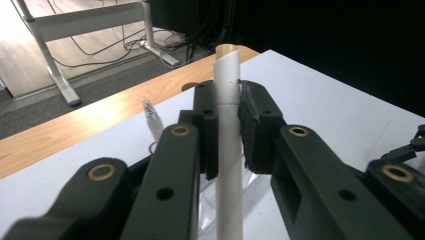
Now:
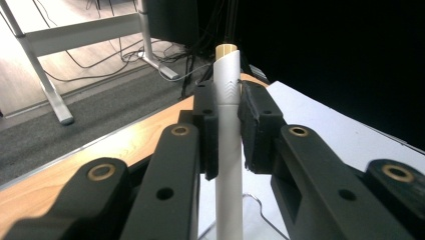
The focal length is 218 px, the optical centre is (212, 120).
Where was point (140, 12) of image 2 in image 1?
[143, 0]
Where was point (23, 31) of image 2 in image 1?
[33, 16]
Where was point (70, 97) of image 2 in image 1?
[76, 81]
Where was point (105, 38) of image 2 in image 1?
[109, 26]
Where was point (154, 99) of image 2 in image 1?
hidden
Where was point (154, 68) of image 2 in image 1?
[156, 56]
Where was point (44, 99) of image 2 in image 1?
[51, 83]
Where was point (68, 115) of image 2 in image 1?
[75, 97]
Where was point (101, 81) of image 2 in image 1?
[105, 67]
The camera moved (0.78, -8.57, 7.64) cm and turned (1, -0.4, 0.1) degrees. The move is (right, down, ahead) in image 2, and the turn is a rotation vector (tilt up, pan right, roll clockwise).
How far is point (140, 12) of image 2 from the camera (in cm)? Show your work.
Match in image 1: (143, 0)
Lens distortion: small
Corrected for the turn = (143, 0) rotated by (-1, 0.4, -0.1) degrees = (145, 5)
Parallax in y = 5 - 12 = -7 px, too small to triangulate
Depth by eye ≈ 147.7 cm
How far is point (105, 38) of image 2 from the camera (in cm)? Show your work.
Match in image 1: (109, 26)
Lens distortion: small
Corrected for the turn = (109, 26) rotated by (-1, 0.4, -0.1) degrees = (111, 31)
Parallax in y = 31 - 38 = -7 px, too small to triangulate
Depth by eye ≈ 144.0 cm
